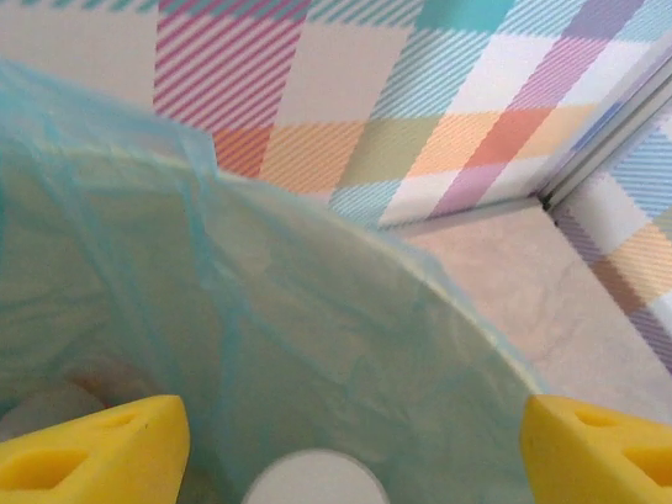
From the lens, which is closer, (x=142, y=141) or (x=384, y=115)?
(x=142, y=141)

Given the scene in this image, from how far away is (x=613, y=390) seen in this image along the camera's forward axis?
550mm

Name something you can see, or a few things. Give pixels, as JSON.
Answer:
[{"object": "white cap", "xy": [316, 499]}]

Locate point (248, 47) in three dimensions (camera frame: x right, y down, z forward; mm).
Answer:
(-53, -125, 293)

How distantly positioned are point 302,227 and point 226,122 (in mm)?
228

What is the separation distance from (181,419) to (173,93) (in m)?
0.253

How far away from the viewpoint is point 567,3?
38.9 centimetres

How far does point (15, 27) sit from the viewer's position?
8.96 inches

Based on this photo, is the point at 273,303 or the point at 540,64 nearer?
the point at 273,303

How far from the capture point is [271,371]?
177 mm

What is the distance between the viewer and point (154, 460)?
3.18 inches

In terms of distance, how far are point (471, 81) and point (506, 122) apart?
0.111 metres

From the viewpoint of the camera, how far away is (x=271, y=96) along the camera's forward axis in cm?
33.6

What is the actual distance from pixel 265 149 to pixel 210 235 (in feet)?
0.817

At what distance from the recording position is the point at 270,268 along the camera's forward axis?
5.75 inches

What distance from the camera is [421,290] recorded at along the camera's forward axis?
0.447 ft

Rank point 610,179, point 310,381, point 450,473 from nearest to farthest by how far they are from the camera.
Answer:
point 450,473
point 310,381
point 610,179

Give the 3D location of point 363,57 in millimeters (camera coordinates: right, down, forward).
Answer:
(19, -139, 341)
